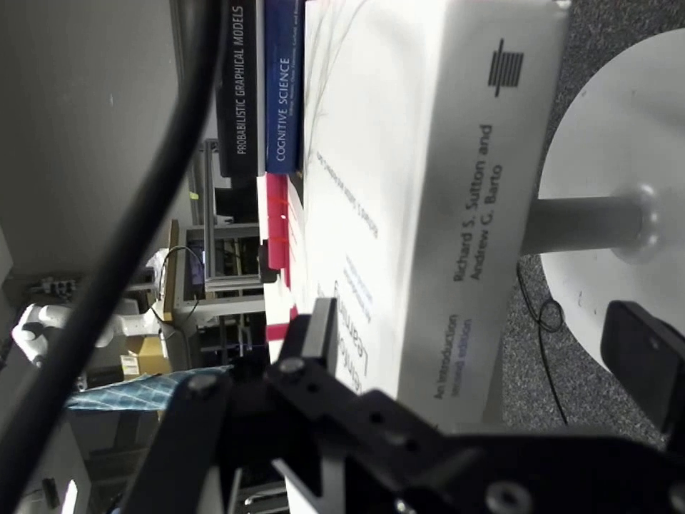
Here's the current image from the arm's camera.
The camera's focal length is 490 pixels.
1. Is the distance from the camera to the white book near column 434, row 207 smaller than the distance from the camera to point column 108, row 160?
1: Yes
2: No
1
2. So how much further back is point column 6, row 253 than point column 653, row 81, then?
1: 589.7 centimetres
2: 165.5 centimetres
3: 1113.1 centimetres
4: 312.4 centimetres
4
3. How far is the white book near column 434, row 207 to point column 184, row 480?
1: 87.4 centimetres
2: 8.9 centimetres
3: 19.0 centimetres
4: 40.8 centimetres
2
4. how far point column 6, row 253 from point column 653, row 81
1: 192.5 centimetres
2: 450.5 centimetres
3: 125.8 centimetres
4: 294.5 centimetres
2
5. Quick one: depth of point column 537, row 289?
1: 130.2 centimetres
2: 60.2 centimetres
1
